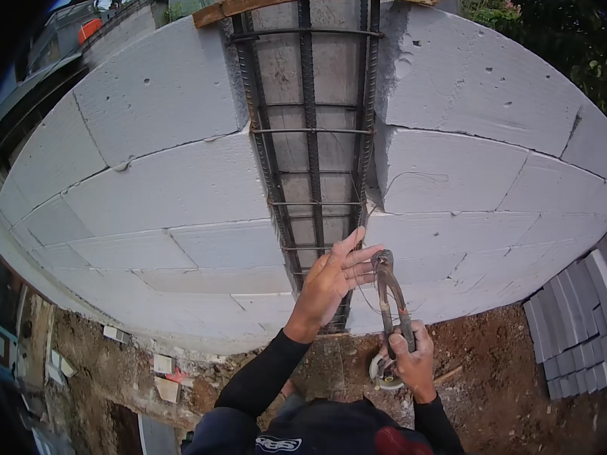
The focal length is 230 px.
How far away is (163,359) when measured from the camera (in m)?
1.361

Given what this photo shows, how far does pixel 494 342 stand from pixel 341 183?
1.561 m

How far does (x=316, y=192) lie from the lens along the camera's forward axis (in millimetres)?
454

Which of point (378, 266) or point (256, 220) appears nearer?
point (378, 266)

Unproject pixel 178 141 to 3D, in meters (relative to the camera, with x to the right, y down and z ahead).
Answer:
(-0.203, -0.140, 0.318)

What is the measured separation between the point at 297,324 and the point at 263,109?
35.9 cm

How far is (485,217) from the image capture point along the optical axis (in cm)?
45.9

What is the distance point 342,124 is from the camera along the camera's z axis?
41.4 centimetres

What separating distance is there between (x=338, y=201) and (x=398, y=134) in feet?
0.898

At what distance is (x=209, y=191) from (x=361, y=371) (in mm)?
1336

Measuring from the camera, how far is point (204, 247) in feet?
1.803

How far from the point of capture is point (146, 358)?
1.372 m

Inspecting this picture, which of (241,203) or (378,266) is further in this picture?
(241,203)

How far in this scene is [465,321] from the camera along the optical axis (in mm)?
1187

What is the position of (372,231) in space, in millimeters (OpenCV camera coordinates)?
(157, 9, 520)

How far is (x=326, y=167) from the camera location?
1.652ft

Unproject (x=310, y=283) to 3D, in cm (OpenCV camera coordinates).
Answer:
(0.9, 7.7, 31.5)

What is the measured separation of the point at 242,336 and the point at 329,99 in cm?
132.6

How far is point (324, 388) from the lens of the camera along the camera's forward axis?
1129 mm

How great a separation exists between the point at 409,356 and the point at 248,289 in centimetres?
54.6
